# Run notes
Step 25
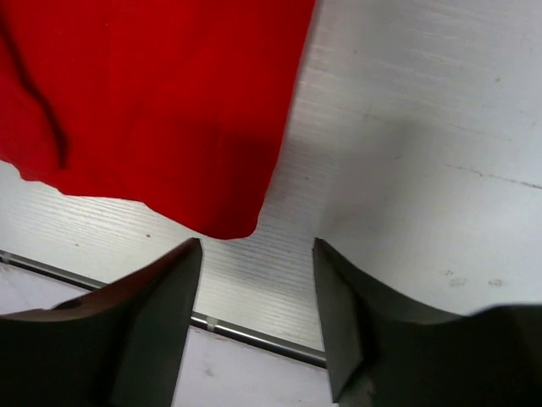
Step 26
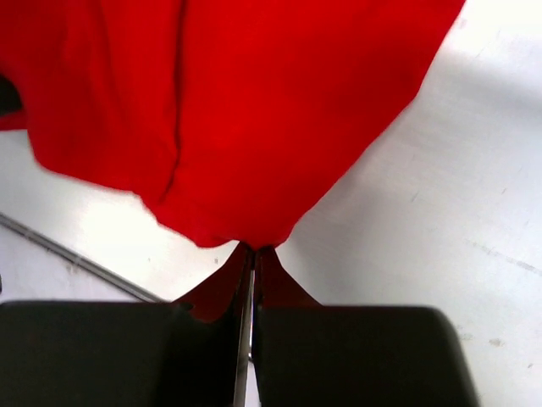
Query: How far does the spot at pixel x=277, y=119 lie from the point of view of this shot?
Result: Roughly 6.1 inches
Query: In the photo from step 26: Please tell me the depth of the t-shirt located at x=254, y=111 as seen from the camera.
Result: Roughly 6.2 inches
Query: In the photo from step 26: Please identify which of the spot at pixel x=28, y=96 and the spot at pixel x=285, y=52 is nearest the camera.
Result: The spot at pixel x=285, y=52
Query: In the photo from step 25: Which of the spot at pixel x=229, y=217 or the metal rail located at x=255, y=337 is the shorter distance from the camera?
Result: The spot at pixel x=229, y=217
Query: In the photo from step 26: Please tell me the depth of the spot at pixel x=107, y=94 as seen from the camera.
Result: Roughly 7.0 inches
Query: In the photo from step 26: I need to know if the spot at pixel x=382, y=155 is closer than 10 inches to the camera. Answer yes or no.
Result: Yes
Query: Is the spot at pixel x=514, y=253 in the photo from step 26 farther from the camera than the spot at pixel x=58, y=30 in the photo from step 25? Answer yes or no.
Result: Yes
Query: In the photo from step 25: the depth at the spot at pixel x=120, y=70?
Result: Roughly 4.5 inches
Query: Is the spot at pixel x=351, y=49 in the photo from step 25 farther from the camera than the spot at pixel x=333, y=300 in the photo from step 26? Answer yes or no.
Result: No
